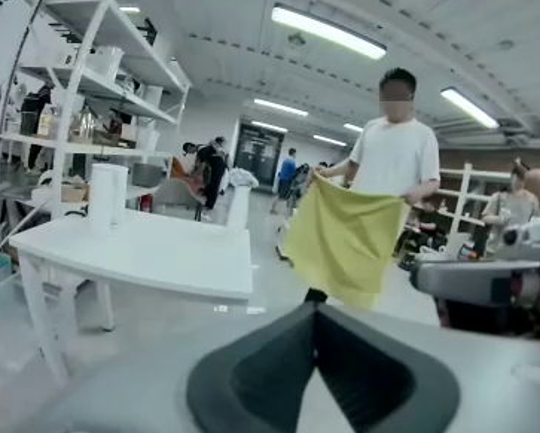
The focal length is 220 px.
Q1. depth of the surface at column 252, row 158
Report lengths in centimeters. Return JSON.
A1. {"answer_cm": 510.5}

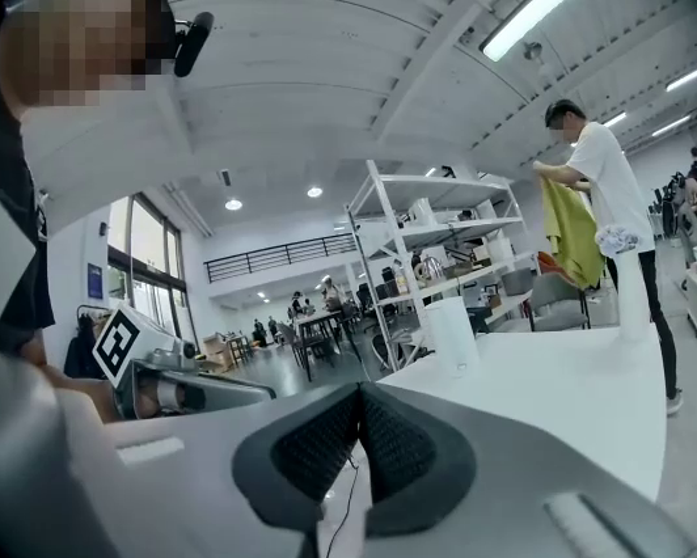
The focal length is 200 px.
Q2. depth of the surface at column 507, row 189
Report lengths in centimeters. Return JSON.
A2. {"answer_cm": 190.1}

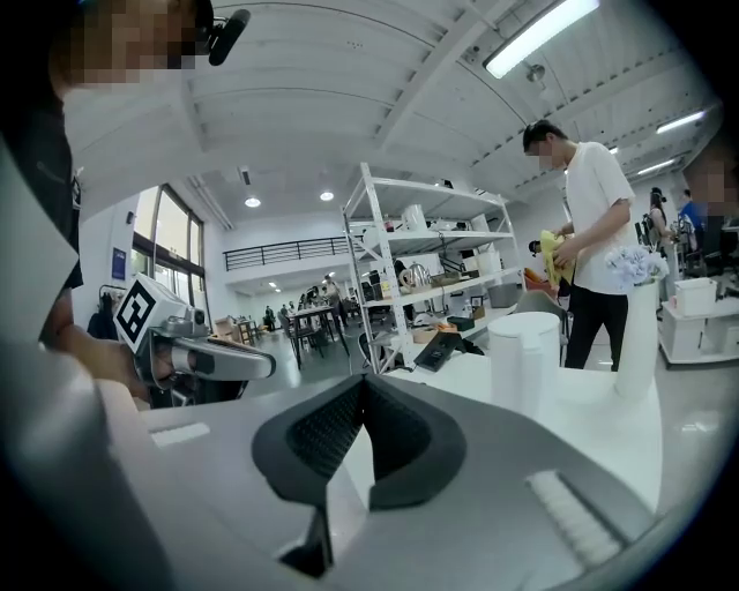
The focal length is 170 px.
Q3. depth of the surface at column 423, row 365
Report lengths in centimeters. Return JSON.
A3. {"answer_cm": 63.8}

